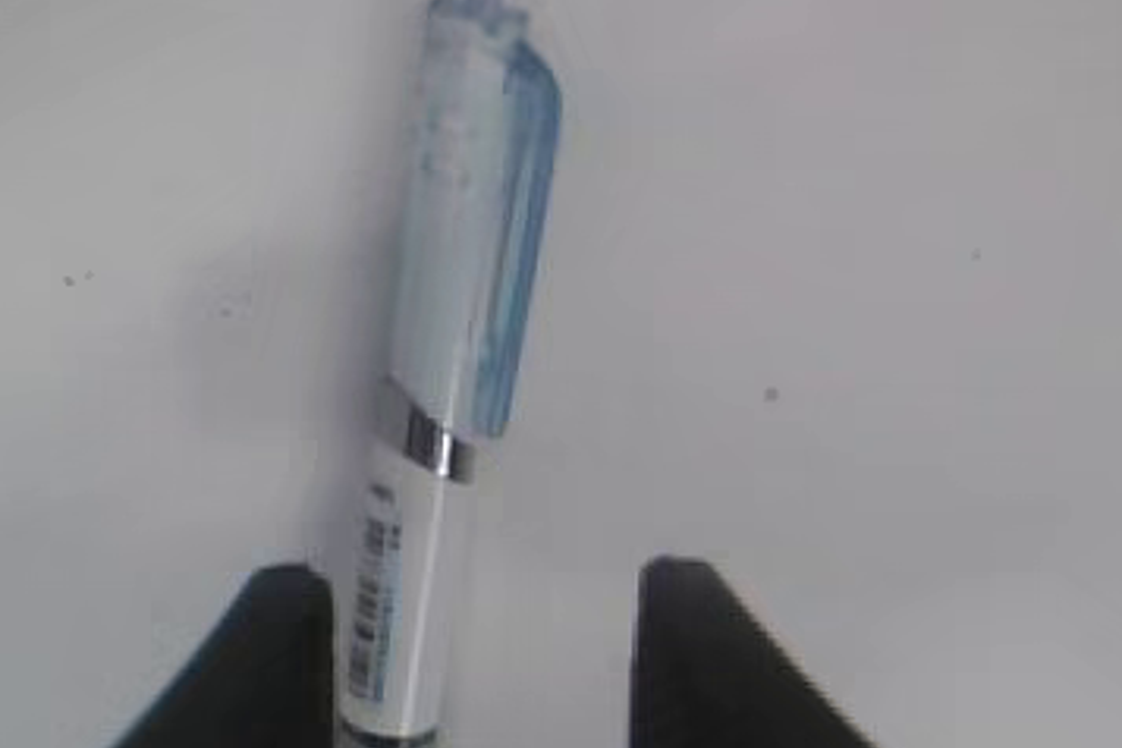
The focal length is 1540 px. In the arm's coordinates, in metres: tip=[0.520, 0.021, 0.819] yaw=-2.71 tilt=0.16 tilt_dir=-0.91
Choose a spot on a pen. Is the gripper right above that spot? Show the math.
Pen: pixel (485, 117)
Spot straight below the gripper: (493, 455)
Offset right in the picture: about -0.001 m
Offset up in the picture: about 0.038 m
Picture right, in the arm's axes = (cos(yaw), sin(yaw)) = (cos(-2.71), sin(-2.71)) = (-0.908, -0.418)
Picture up, in the arm's axes = (-sin(yaw), cos(yaw)) = (0.418, -0.908)
Move = offset right * picture right + offset up * picture up = -0.001 * (-0.908, -0.418) + 0.038 * (0.418, -0.908) = (0.017, -0.034) m
Goal = tip + move = (0.520, 0.021) + (0.017, -0.034) = (0.537, -0.013) m
Length of the move = sqrt(0.017^2 + (-0.034)^2) = 0.038 m
Lined up (within 0.02 m)? 0.038 >= 0.02, so no
